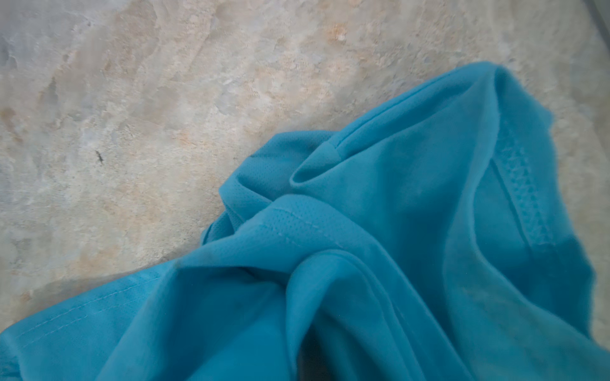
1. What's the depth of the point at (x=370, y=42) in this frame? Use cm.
Approx. 13.2 centimetres.
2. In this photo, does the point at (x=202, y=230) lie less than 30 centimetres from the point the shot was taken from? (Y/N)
Y.
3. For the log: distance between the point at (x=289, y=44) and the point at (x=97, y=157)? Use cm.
Approx. 15.0 centimetres.
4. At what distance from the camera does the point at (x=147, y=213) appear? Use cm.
Approx. 14.3 centimetres.
